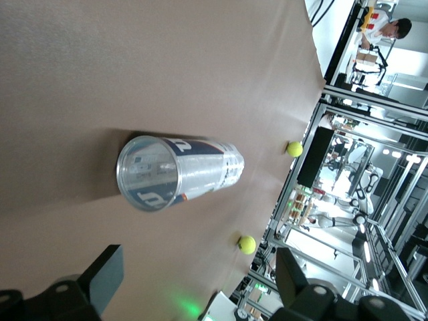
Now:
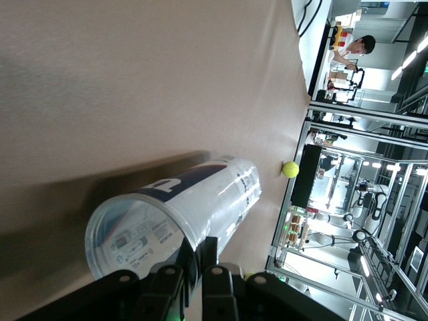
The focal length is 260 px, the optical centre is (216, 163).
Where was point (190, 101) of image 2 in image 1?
[197, 89]
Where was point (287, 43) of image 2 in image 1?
[297, 33]
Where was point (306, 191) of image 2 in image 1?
[313, 172]
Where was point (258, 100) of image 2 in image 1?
[262, 86]
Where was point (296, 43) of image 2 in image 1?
[309, 32]
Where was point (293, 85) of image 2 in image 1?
[304, 70]
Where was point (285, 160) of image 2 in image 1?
[292, 140]
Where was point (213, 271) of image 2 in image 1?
on the gripper
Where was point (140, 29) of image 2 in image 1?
[163, 43]
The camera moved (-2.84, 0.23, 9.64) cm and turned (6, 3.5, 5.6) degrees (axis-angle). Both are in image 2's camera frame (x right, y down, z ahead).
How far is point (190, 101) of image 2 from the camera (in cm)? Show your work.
In image 1: (197, 89)
Lens distortion: small
Corrected for the turn = (197, 89) rotated by (-6, -3.5, -5.6) degrees = (176, 120)
Parallax in y = 120 - 101 = 19 px
Pixels from centre = 120 - 163 = -43 px
Depth = (focal length · move down - pixels from centre · move ahead) / parallax = (260 · 0.23 - (-43) · 9.64) / 19 = (59.8 - (-414.52)) / 19 = 474.32 / 19 = 25.0 cm
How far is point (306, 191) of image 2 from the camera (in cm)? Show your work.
In image 1: (313, 172)
Lens distortion: small
Corrected for the turn = (313, 172) rotated by (-6, -3.5, -5.6) degrees = (298, 190)
Parallax in x = 298 - 306 = -8 px, too small to triangulate
Depth ≈ 194.1 cm
